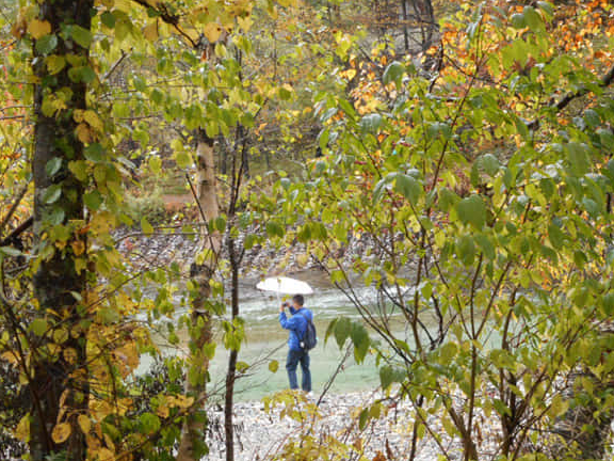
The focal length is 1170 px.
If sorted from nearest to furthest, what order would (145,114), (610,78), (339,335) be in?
1. (339,335)
2. (145,114)
3. (610,78)

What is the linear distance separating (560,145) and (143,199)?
36426 millimetres

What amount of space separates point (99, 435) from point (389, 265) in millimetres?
1750

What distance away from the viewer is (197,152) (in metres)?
9.32

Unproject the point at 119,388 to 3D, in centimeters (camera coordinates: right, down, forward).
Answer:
(-109, 92, 681)

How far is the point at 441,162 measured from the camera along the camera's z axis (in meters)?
4.85

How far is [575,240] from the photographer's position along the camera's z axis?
14.7 ft

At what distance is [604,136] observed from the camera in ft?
14.2

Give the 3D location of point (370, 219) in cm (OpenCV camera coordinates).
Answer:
(31, -5, 570)

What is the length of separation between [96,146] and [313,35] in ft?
16.5

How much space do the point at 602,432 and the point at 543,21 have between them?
13.6ft

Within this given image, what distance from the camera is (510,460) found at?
16.7 feet

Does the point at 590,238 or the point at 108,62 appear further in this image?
the point at 108,62

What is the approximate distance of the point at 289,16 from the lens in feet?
33.9

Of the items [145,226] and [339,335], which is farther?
[145,226]

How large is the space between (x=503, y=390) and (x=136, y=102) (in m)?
2.29

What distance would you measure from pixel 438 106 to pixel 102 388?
1.77 metres

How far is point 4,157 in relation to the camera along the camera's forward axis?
9156mm

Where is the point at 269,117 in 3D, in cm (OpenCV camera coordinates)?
(-43, -127, 1326)

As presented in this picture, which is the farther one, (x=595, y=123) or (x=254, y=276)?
(x=254, y=276)

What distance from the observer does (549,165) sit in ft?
12.8

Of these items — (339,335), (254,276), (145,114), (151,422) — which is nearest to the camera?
(339,335)

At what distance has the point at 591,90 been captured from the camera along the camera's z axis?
14.6 feet
